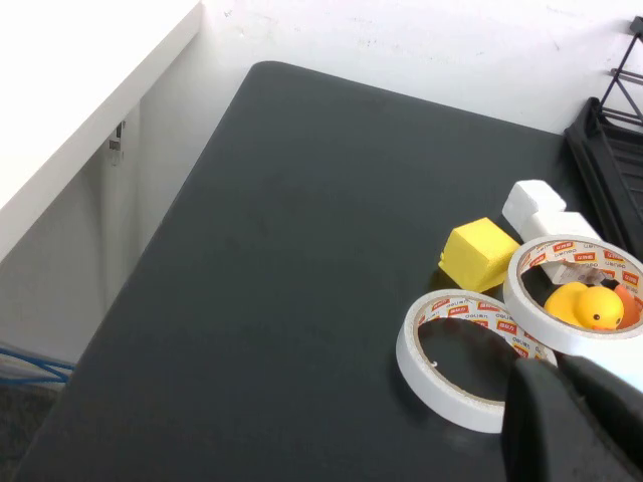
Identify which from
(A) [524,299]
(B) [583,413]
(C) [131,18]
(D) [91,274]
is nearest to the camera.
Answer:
(B) [583,413]

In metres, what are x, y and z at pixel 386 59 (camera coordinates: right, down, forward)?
(0.072, -0.201, 0.645)

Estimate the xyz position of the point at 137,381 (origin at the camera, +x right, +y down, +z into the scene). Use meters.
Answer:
(-0.091, 0.066, 0.307)

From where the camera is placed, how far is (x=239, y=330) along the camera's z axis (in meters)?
0.347

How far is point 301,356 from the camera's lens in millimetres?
343

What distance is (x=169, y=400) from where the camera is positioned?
0.995 feet

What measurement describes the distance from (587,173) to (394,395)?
35.0 centimetres

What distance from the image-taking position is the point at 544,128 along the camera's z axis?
67.1cm

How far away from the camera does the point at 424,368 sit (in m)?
0.335

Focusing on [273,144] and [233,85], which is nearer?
[273,144]

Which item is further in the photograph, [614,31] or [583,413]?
[614,31]

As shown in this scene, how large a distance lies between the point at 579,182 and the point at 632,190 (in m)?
0.046

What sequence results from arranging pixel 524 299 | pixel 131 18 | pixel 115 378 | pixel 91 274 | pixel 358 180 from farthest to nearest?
pixel 91 274 > pixel 131 18 > pixel 358 180 > pixel 524 299 > pixel 115 378

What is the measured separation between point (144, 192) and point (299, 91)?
0.276m

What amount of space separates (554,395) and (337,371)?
25.2cm

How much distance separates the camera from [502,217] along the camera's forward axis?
0.501 meters

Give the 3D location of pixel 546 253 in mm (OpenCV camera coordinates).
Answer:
(156, 3, 418)

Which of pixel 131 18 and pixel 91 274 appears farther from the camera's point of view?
pixel 91 274

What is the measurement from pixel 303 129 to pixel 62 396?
1.072ft

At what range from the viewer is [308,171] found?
1.621 ft

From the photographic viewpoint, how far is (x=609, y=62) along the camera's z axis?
62.1 centimetres

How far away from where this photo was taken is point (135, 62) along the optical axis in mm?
522

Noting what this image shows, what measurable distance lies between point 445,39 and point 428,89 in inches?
2.15
